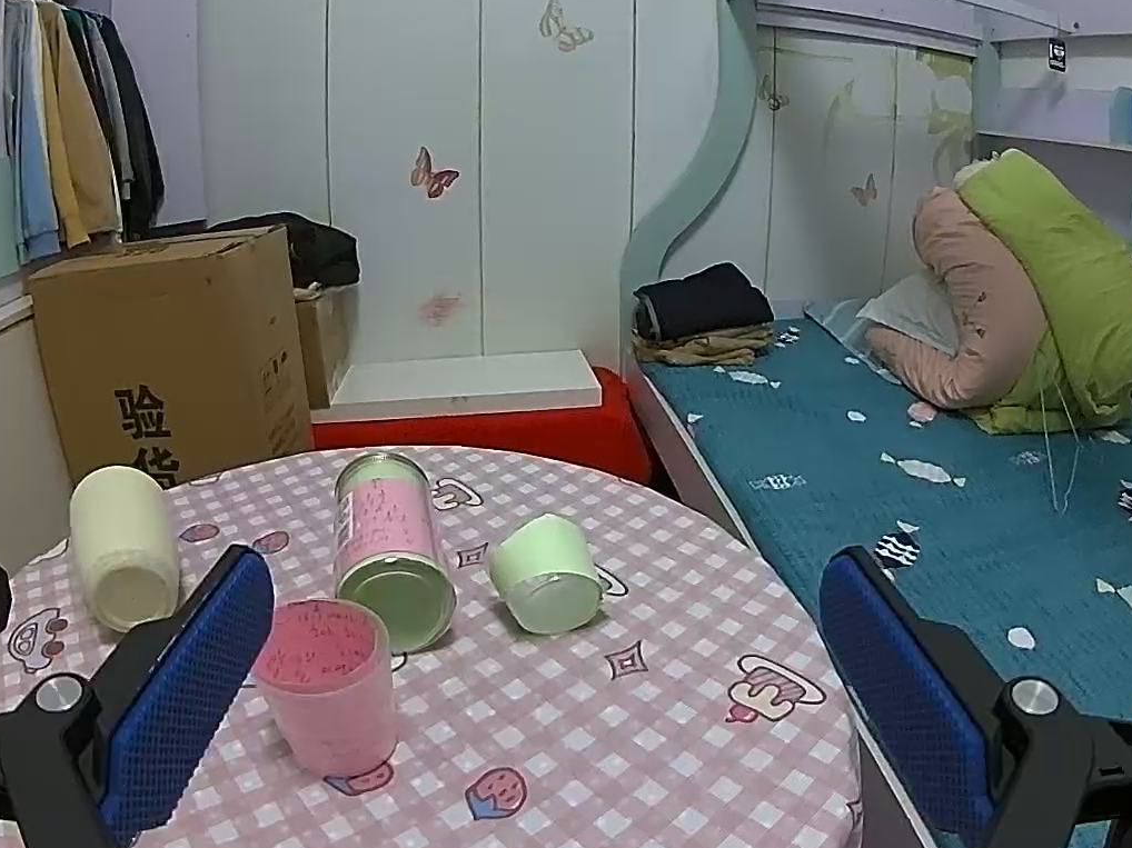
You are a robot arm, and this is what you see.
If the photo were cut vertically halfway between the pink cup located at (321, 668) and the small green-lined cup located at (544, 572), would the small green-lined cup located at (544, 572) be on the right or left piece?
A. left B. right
B
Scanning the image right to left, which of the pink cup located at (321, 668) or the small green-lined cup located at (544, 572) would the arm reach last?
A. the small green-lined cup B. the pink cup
B
